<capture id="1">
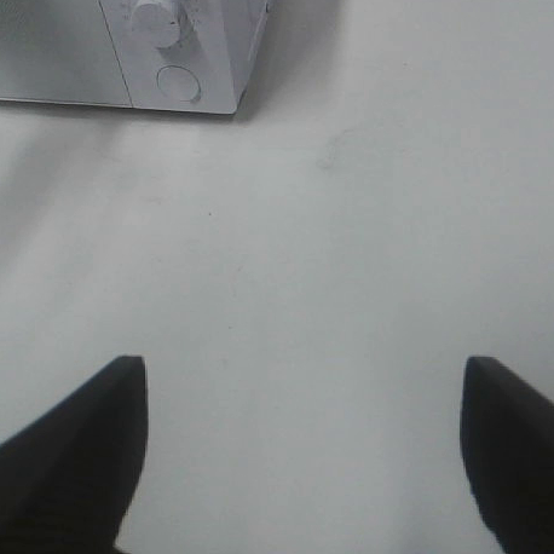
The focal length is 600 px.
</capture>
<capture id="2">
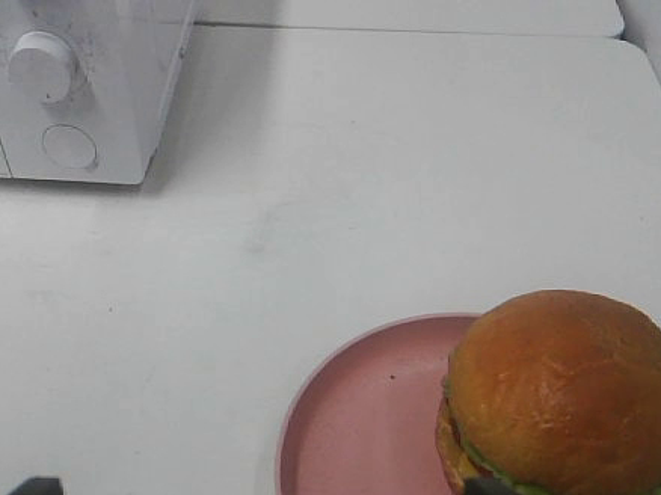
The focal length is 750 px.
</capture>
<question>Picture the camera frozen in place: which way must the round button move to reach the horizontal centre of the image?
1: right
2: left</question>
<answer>1</answer>
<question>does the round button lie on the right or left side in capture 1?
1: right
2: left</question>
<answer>2</answer>
